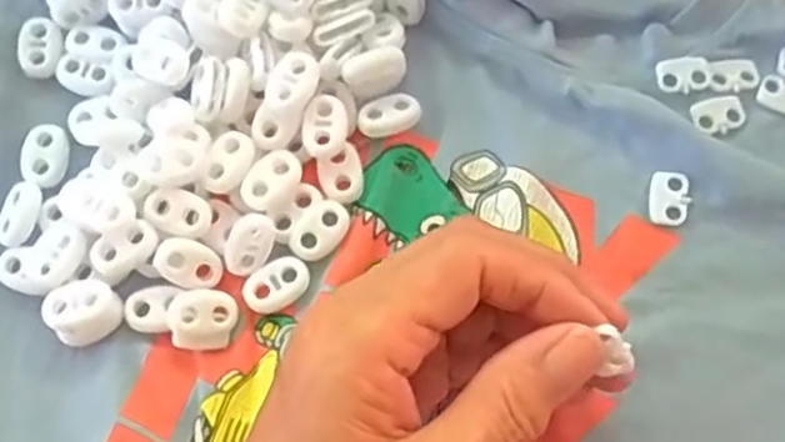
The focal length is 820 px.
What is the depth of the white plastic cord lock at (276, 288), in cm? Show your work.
Edges: (246, 305), (306, 265)
Real span ≈ 2.4 cm
Span in pixels = √((306 − 246)² + (305 − 265)²) = 72 px
Distance from the camera = focal length × real span / span in pixels = 820 × 2.4 / 72 = 27.3 cm
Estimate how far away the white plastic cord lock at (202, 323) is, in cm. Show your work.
Edges: (166, 318), (238, 318)
Real span ≈ 2.3 cm
Span in pixels = 238 − 166 = 72 px
Distance from the camera = focal length × real span / span in pixels = 820 × 2.3 / 72 = 26.2 cm
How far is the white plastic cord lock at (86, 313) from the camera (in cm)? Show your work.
Edges: (40, 312), (123, 312)
Real span ≈ 2.7 cm
Span in pixels = 123 − 40 = 83 px
Distance from the camera = focal length × real span / span in pixels = 820 × 2.7 / 83 = 26.7 cm
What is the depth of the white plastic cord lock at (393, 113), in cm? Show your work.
Edges: (357, 125), (421, 107)
Real span ≈ 2.3 cm
Span in pixels = √((421 − 357)² + (125 − 107)²) = 66 px
Distance from the camera = focal length × real span / span in pixels = 820 × 2.3 / 66 = 28.6 cm
